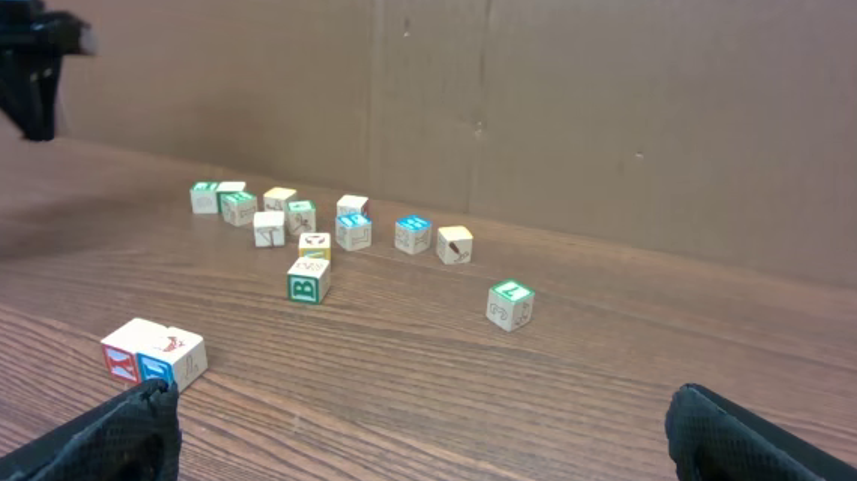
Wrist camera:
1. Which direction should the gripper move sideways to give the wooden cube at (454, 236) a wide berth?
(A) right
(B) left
B
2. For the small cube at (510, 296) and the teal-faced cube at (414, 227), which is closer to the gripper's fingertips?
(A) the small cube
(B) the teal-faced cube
A
